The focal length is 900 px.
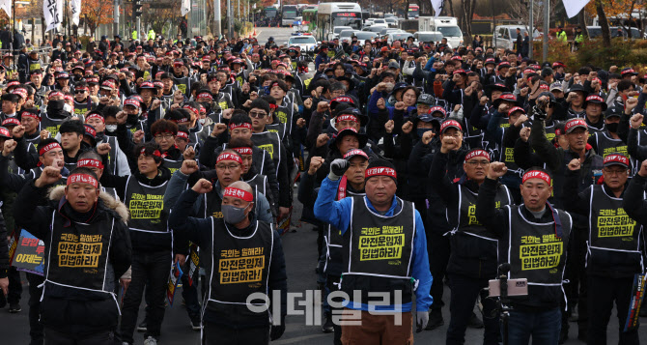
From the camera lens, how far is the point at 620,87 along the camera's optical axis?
42.2 ft

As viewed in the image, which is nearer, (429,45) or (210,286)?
(210,286)

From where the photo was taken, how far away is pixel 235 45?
35062 millimetres

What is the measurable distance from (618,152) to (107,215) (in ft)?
19.7

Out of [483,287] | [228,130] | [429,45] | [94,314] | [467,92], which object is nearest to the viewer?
[94,314]

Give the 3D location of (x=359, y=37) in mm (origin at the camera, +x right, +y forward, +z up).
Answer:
(2030, 50188, 7580)

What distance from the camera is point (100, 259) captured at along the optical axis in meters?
6.26

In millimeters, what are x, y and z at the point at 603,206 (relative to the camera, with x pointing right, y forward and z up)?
(2305, 7379, -279)

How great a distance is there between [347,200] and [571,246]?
5.97ft

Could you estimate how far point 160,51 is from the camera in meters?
26.0

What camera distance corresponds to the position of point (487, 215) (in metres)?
6.53

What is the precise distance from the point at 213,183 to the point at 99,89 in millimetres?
9712

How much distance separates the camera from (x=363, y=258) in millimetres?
6156

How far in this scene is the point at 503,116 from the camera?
36.4 feet

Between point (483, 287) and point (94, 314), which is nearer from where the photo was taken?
point (94, 314)

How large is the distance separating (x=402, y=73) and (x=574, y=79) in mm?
6471

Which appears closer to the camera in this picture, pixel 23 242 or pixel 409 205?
pixel 409 205

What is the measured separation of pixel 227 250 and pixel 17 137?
3.54 m

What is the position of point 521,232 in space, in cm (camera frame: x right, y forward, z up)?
(144, 650, -43)

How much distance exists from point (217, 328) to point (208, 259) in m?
0.47

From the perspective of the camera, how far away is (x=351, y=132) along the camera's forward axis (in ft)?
27.0

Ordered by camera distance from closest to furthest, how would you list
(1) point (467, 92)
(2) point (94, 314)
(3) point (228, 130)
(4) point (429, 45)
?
(2) point (94, 314), (3) point (228, 130), (1) point (467, 92), (4) point (429, 45)

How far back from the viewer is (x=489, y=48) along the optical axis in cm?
3134
